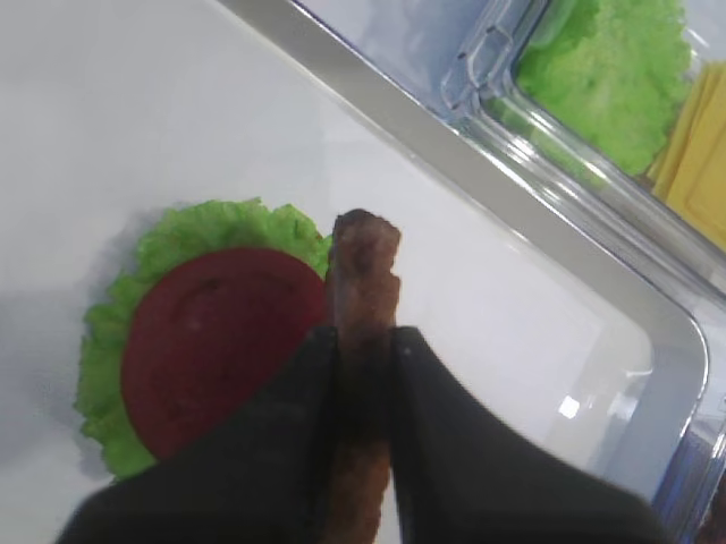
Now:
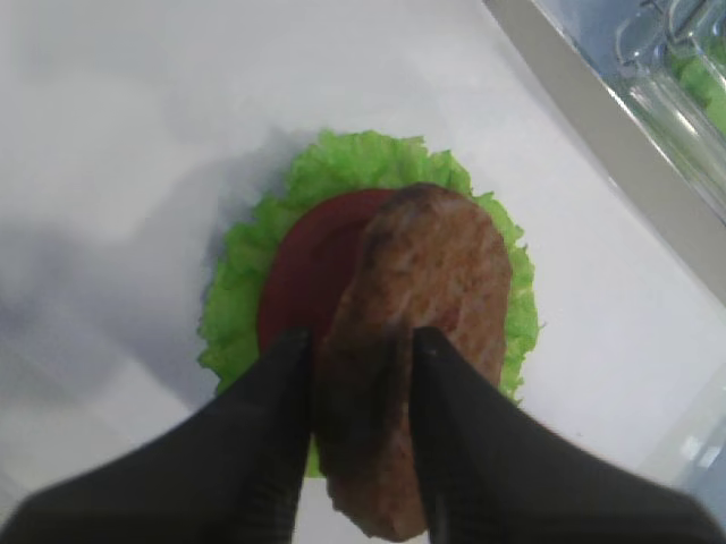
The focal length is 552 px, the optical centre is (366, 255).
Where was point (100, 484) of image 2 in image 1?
on the gripper
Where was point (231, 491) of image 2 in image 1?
on the gripper
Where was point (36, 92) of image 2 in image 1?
out of view
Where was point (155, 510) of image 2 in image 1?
on the gripper
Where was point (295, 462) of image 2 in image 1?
on the gripper
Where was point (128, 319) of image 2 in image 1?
[21, 402]
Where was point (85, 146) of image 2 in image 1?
out of view
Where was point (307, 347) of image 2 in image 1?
on the gripper
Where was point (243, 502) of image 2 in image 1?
on the gripper
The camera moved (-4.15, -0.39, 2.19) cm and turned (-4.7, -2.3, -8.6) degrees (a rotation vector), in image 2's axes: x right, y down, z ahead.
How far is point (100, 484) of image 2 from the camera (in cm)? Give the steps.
Same point in image 1: it moves with the camera, so can't triangulate
Depth by eye ≈ 5.9 cm
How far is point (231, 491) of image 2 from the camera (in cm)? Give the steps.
Same point in image 1: it moves with the camera, so can't triangulate
Depth by eye ≈ 5.7 cm
